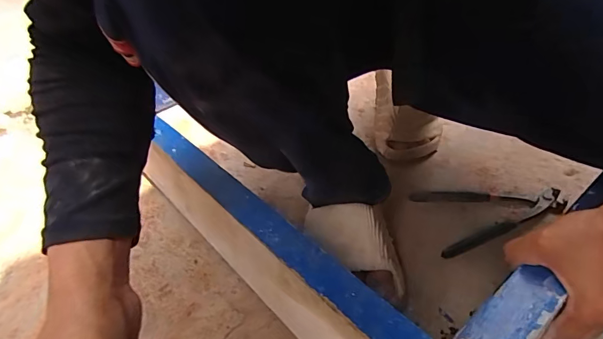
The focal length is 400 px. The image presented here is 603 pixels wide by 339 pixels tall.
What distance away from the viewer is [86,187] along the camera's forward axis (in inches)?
11.78

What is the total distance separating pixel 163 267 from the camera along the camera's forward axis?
60.1 cm

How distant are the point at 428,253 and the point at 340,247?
13.8 cm

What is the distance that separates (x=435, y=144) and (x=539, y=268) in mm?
419

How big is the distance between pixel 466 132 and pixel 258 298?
0.516 m

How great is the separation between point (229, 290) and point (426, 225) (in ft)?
0.992

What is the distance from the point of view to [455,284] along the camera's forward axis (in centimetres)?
52.0

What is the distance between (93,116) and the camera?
0.315 metres

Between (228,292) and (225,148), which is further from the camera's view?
(225,148)

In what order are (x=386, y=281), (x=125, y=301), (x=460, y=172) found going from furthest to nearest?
(x=460, y=172)
(x=386, y=281)
(x=125, y=301)

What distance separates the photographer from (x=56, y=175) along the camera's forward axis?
30.4 cm

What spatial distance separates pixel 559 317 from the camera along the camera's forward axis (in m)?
0.347

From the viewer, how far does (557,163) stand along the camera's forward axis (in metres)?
0.684

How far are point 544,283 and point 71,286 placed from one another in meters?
0.378

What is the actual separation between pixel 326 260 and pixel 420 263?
0.709 feet

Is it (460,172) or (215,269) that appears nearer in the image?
(215,269)

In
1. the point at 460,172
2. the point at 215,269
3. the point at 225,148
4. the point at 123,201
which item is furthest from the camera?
the point at 225,148

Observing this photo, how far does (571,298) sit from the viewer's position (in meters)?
0.339

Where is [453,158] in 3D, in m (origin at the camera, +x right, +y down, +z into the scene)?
(0.278, -0.021, 0.728)

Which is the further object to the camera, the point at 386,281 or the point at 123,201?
the point at 386,281

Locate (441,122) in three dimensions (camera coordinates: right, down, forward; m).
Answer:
(0.267, -0.090, 0.760)

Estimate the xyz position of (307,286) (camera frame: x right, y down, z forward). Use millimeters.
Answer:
(5, 109, 370)

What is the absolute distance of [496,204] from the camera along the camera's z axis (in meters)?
0.613
